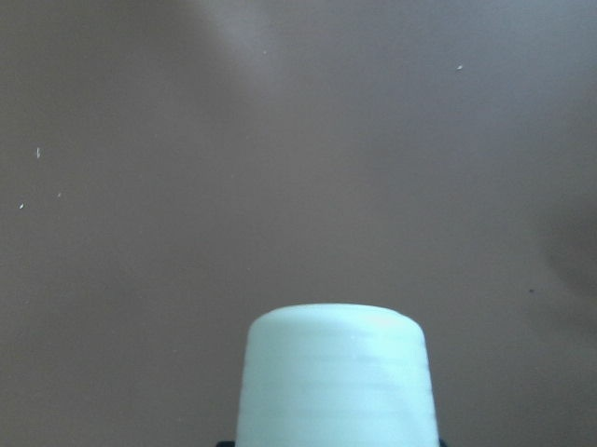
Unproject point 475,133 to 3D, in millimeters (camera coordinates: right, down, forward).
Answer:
(151, -79, 371)

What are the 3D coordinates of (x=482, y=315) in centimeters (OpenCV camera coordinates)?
(14.6, 7.1, 34.4)

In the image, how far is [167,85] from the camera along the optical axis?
1.175 ft

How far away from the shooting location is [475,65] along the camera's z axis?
0.382 m

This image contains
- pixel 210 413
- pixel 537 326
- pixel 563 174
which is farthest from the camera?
pixel 563 174

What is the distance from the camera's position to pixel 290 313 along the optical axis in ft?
0.398

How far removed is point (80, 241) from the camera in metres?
0.331

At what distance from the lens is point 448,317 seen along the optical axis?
342 millimetres

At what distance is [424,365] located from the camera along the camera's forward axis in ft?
0.408

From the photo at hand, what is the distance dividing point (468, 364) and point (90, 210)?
316mm

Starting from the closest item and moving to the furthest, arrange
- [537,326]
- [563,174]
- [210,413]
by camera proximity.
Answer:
[210,413], [537,326], [563,174]

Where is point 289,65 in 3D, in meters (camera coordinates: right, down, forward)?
(-0.008, -0.137, 0.369)

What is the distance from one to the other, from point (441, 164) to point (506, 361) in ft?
0.544

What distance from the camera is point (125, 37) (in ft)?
1.189

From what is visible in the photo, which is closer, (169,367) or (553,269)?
(169,367)

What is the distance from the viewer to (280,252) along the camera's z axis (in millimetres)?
341

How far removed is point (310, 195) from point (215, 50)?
0.485 ft

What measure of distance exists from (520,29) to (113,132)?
1.201ft

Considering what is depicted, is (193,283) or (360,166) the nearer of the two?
(193,283)

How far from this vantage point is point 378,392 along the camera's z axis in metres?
0.106

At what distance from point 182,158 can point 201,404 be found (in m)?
0.189

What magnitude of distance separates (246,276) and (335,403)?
0.792 ft
